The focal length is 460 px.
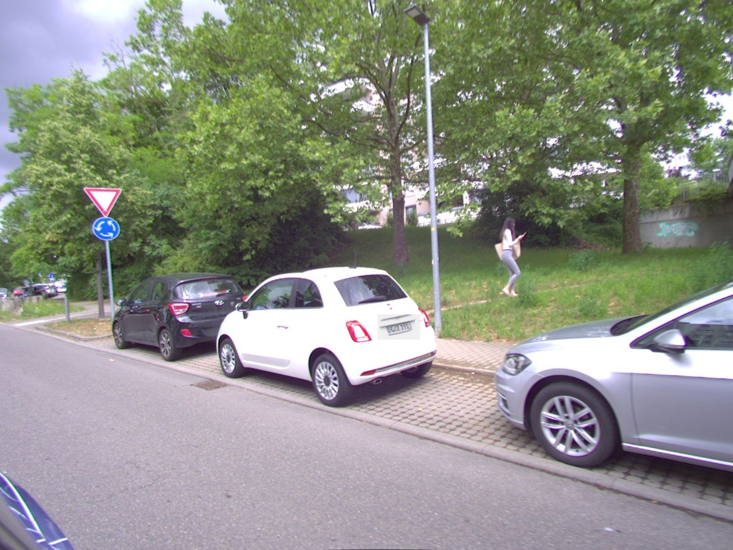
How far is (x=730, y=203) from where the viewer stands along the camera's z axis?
2397cm

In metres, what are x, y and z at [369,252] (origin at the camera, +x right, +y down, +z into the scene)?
(0.17, -1.06, 22.39)

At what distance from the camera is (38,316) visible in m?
18.3

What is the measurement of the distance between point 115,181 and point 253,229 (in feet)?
14.5

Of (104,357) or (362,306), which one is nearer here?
(362,306)

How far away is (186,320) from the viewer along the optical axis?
8130 mm

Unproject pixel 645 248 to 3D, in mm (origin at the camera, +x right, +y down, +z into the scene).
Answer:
(9839, -910, 15732)

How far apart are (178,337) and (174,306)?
54 centimetres

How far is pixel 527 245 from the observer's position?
22.6 meters

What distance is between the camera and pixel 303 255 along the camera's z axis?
20.0 metres

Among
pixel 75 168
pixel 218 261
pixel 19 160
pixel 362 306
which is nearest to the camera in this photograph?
pixel 362 306

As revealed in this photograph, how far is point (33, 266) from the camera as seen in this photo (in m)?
30.6

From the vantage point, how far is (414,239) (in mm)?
23991

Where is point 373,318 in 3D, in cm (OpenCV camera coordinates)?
(8, 47, 511)

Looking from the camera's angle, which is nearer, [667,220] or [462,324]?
[462,324]

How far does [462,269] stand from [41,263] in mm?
26628

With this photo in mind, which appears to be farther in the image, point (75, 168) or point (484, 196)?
point (484, 196)

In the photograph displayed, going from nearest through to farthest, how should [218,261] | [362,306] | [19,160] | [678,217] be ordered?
[362,306], [218,261], [678,217], [19,160]

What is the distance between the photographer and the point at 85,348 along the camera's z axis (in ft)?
34.5

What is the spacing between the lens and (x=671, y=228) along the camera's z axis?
25613mm

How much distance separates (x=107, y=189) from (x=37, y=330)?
5.15 metres

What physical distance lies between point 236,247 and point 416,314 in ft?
46.8

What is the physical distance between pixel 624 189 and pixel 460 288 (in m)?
9.06
